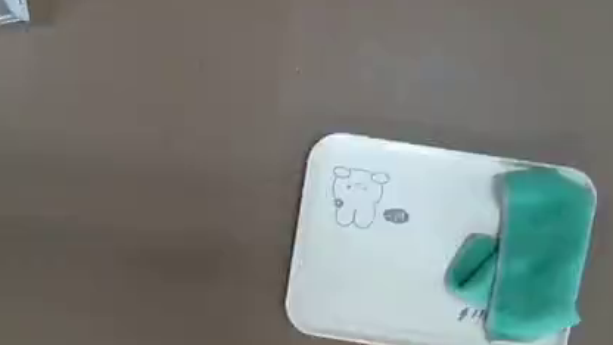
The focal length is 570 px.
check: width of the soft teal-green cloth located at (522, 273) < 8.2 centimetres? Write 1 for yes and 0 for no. 0
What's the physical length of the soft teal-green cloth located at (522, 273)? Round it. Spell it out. eighteen centimetres
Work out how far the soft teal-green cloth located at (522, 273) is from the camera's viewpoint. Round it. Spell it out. fifty-eight centimetres
